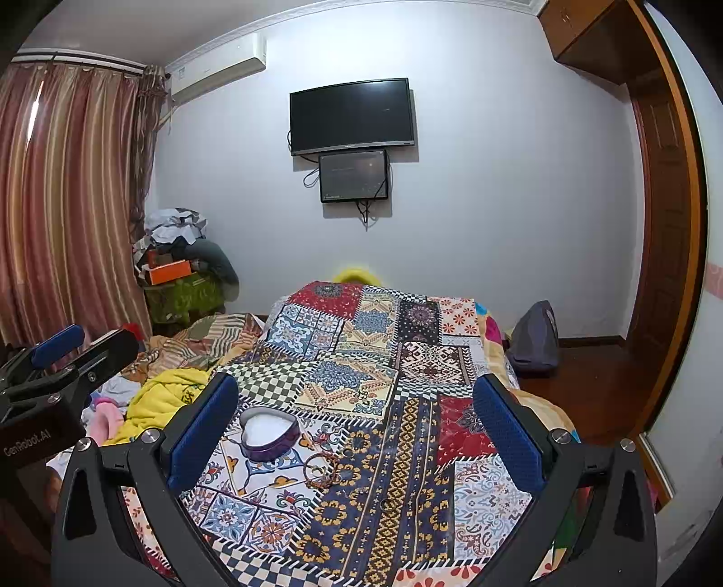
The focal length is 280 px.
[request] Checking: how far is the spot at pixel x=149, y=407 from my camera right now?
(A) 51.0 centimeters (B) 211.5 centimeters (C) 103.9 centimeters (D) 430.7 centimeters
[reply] A
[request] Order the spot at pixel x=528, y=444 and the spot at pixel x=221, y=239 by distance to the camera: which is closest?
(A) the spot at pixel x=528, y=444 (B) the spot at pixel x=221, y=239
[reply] A
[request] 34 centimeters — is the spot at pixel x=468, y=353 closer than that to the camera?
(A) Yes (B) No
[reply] B
